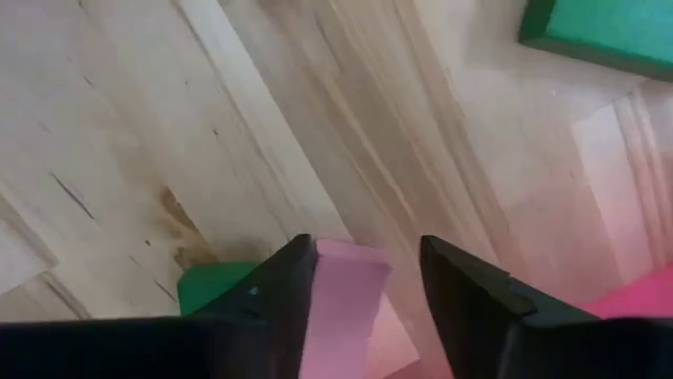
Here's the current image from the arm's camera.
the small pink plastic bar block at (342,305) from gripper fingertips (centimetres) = 2
